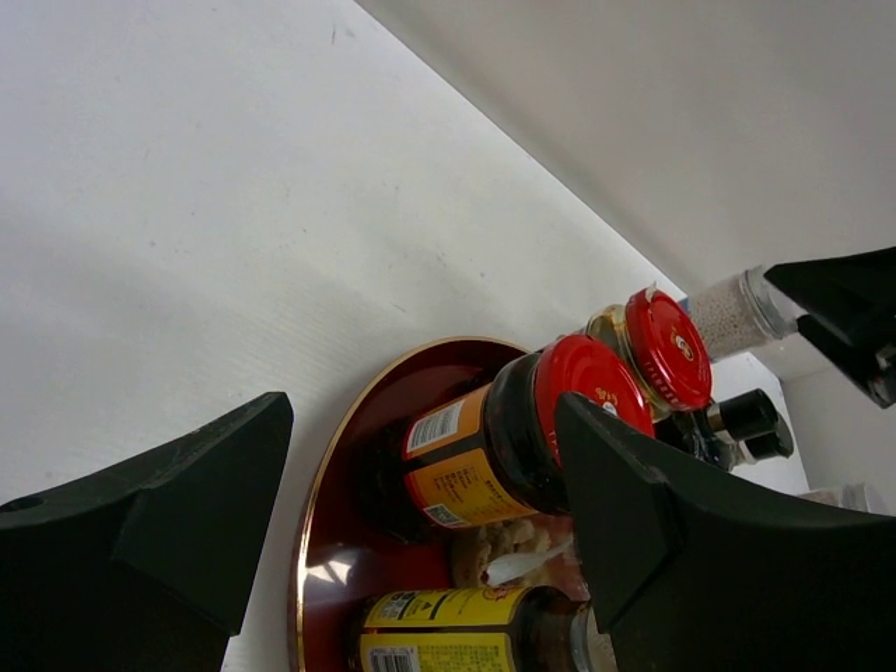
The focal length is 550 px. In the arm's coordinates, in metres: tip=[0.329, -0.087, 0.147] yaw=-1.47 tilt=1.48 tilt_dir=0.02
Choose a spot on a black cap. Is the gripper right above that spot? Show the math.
Black cap: at (748, 413)
Going straight down, the gripper lands at: (221, 508)
Gap right in the picture: about 0.226 m
Gap up in the picture: about 0.063 m
Picture right, in the arm's axes = (cos(yaw), sin(yaw)) = (cos(-1.47), sin(-1.47)) = (0.101, -0.995)
Picture up, in the arm's axes = (-sin(yaw), cos(yaw)) = (0.995, 0.101)
Move = gap right * picture right + gap up * picture up = 0.226 * (0.101, -0.995) + 0.063 * (0.995, 0.101) = (0.086, -0.219) m
New position = tip + move = (0.329, -0.087) + (0.086, -0.219) = (0.415, -0.306) m
Distance to move = sqrt(0.086^2 + (-0.219)^2) = 0.235 m
Lined up (within 0.02 m)? 0.235 >= 0.02, so no
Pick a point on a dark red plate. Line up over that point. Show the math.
Dark red plate: at (346, 563)
Going straight down, the gripper lands at: (221, 508)
Gap right in the picture: about 0.060 m
Gap up in the picture: about -0.016 m
Picture right, in the arm's axes = (cos(yaw), sin(yaw)) = (cos(-1.47), sin(-1.47)) = (0.101, -0.995)
Picture up, in the arm's axes = (-sin(yaw), cos(yaw)) = (0.995, 0.101)
Move = gap right * picture right + gap up * picture up = 0.060 * (0.101, -0.995) + (-0.016) * (0.995, 0.101) = (-0.010, -0.061) m
New position = tip + move = (0.329, -0.087) + (-0.010, -0.061) = (0.319, -0.148) m
Distance to move = sqrt((-0.010)^2 + (-0.061)^2) = 0.062 m
Already lined up (within 0.02 m)? 0.062 >= 0.02, so no
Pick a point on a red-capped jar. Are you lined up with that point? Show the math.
Red-capped jar: at (473, 462)
Going straight down, the gripper lands at: (221, 508)
Gap right in the picture: about 0.060 m
Gap up in the picture: about 0.009 m
Picture right, in the arm's axes = (cos(yaw), sin(yaw)) = (cos(-1.47), sin(-1.47)) = (0.101, -0.995)
Picture up, in the arm's axes = (-sin(yaw), cos(yaw)) = (0.995, 0.101)
Move = gap right * picture right + gap up * picture up = 0.060 * (0.101, -0.995) + 0.009 * (0.995, 0.101) = (0.015, -0.059) m
New position = tip + move = (0.329, -0.087) + (0.015, -0.059) = (0.344, -0.146) m
Distance to move = sqrt(0.015^2 + (-0.059)^2) = 0.061 m
Lined up (within 0.02 m)? 0.061 >= 0.02, so no
